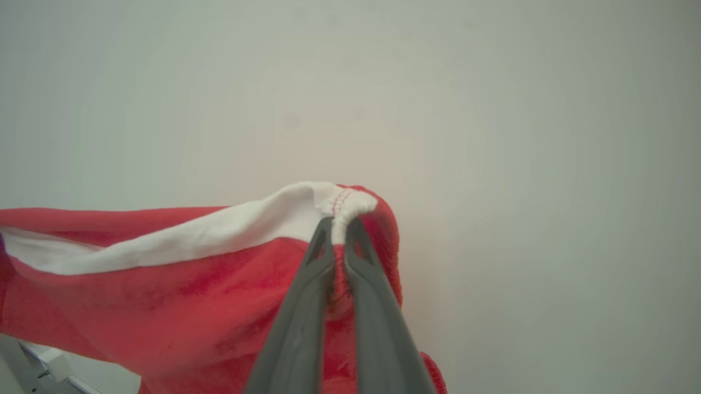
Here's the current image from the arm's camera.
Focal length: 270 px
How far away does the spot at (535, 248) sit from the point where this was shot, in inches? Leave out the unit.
8.4

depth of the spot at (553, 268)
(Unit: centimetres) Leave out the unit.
21.1

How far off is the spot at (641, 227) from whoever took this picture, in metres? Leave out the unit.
0.182

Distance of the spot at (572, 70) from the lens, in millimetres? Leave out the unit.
223

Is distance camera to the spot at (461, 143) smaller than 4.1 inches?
no

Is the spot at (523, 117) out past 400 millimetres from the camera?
no

